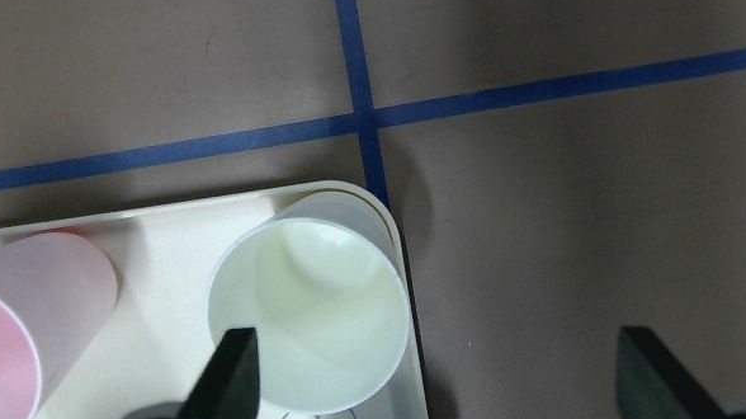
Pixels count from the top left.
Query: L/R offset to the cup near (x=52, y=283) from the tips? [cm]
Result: 15.8 cm to the left
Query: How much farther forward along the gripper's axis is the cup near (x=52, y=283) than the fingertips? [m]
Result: 0.084 m
